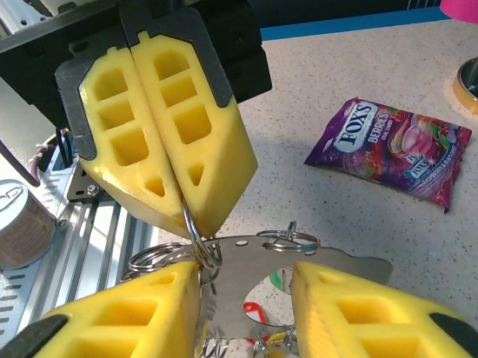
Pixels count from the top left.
- Say the purple candy packet at x=408, y=151 is blown rightward. Does it drift toward the middle or the edge of the image?
= the edge
- Say someone nudges the purple candy packet at x=408, y=151 straight away from the middle of the picture. Would it slide right or left?
= right
